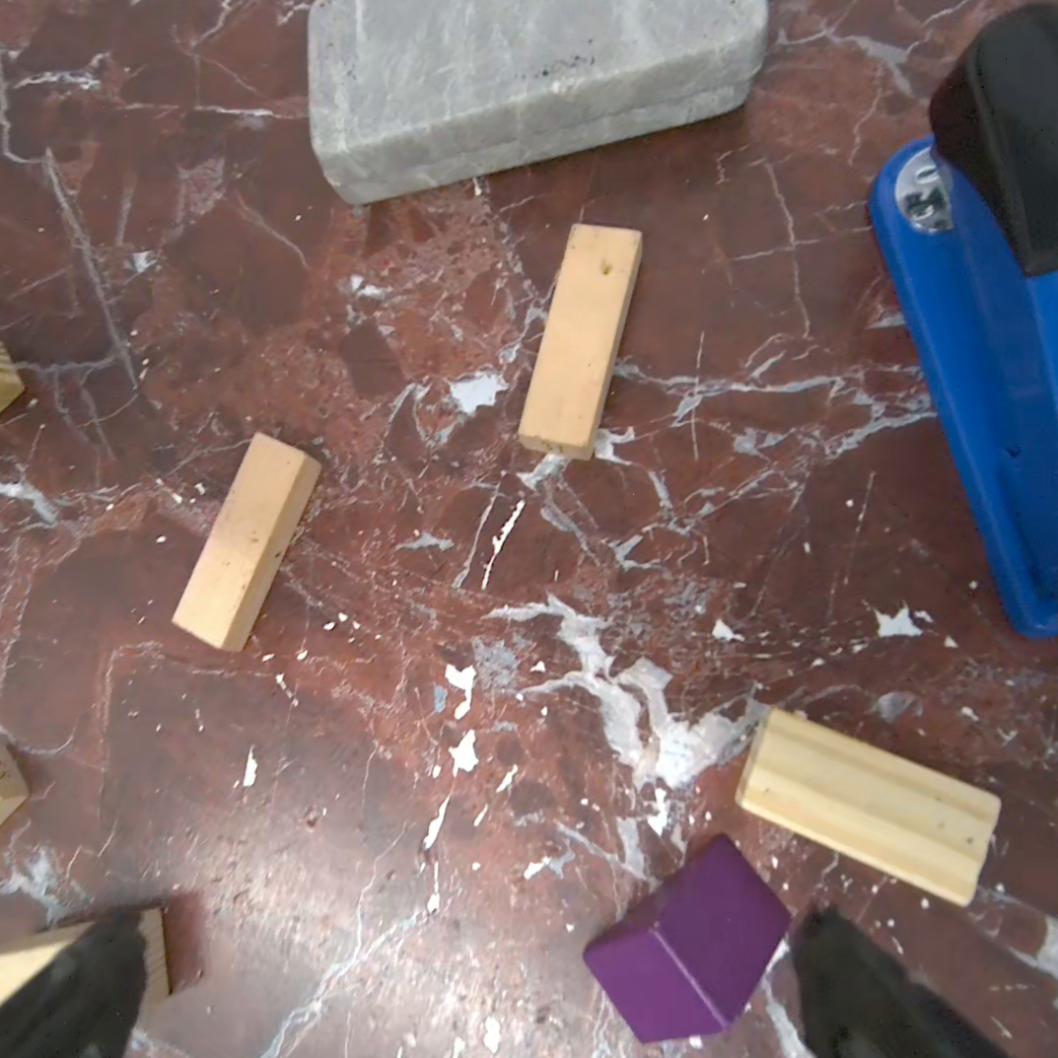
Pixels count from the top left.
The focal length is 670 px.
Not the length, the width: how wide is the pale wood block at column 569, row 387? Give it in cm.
2.6 cm
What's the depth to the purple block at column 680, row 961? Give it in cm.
17.9 cm
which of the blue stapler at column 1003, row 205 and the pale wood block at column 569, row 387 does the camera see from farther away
The pale wood block
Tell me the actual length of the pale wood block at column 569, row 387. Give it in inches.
3.1 in
